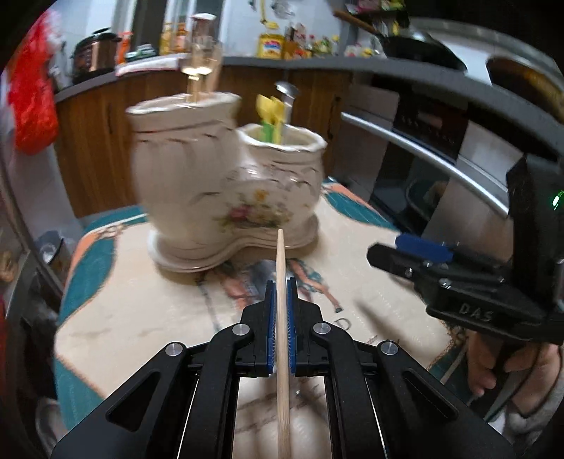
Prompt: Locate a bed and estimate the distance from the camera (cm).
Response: I don't see the bed anywhere in the frame.

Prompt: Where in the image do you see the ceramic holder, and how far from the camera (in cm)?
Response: [225, 183], 14.8 cm

